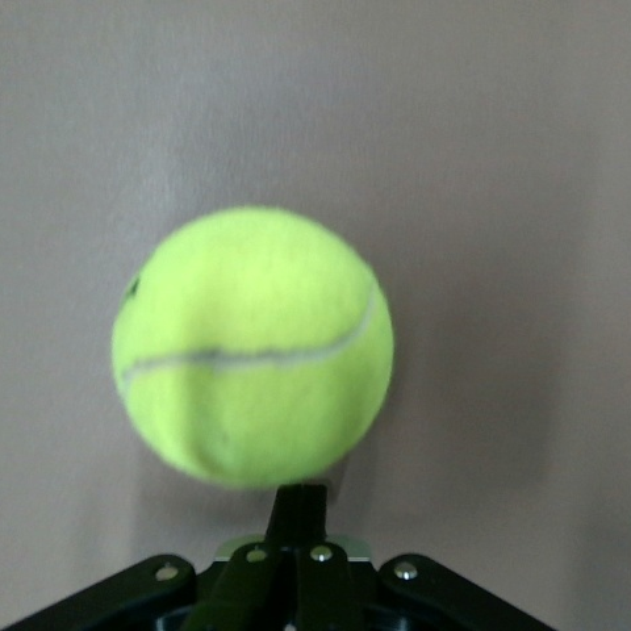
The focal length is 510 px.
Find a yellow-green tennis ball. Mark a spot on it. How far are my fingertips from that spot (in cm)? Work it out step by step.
Where the fingertips would meet: pixel (300, 513), depth ≈ 16.4 cm
Yellow-green tennis ball: pixel (254, 331), depth ≈ 9.7 cm
Ahead = object depth - fingertip depth = 9.7 - 16.4 = -6.7 cm
Right of the fingertips ≈ -0.5 cm
Down from the fingertips ≈ -6.0 cm
Straight-line distance = √(ahead² + right² + down²) = √((-6.7)² + (-0.5)² + (-6.0)²) = 9.0 cm
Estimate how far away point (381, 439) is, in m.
0.16
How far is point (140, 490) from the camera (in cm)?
15.3
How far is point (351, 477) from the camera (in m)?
0.16
